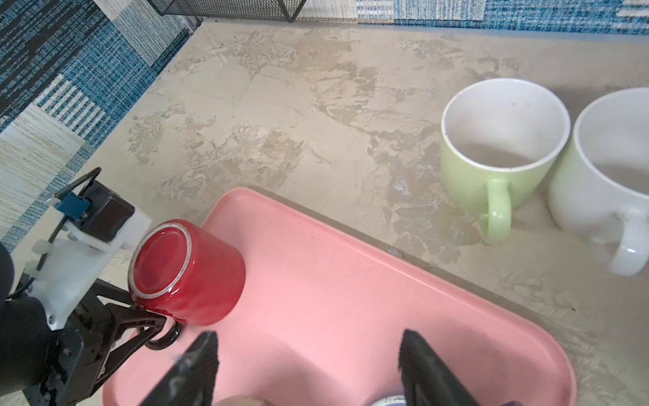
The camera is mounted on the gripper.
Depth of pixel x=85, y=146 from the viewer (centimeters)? 60.0
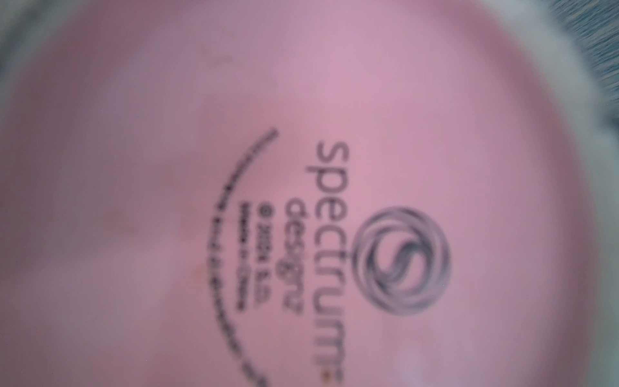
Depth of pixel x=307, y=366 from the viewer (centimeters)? 6.0
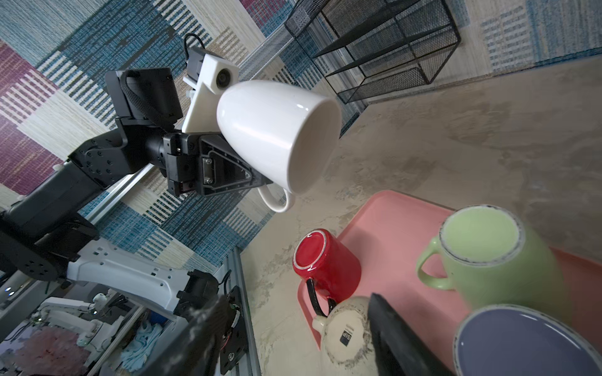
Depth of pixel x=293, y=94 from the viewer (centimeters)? 16.5
